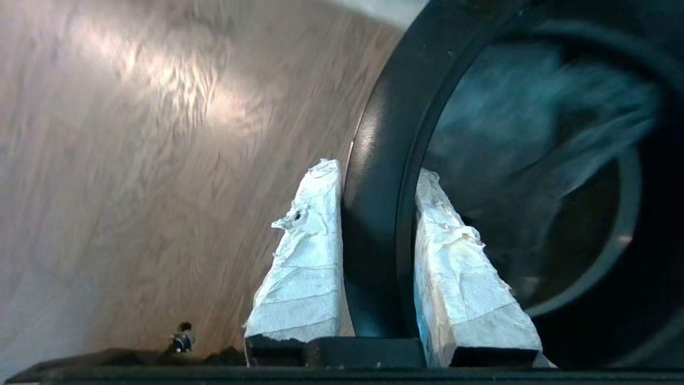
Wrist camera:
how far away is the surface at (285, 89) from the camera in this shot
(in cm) 61.6 centimeters
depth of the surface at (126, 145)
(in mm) 695 millimeters
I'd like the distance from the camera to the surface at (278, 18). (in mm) 623 millimeters
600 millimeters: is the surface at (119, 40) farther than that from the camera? Yes
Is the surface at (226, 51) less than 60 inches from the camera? Yes
